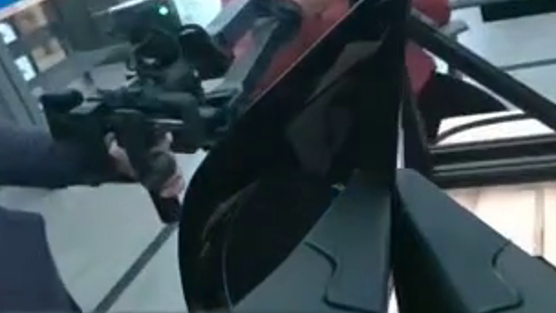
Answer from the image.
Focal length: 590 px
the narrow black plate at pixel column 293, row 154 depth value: 11.8 centimetres
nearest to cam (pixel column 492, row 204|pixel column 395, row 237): pixel column 395, row 237
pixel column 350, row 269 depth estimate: 7.0 centimetres
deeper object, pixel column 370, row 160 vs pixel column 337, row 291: pixel column 370, row 160
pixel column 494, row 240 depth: 7.7 centimetres
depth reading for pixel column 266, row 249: 12.6 centimetres
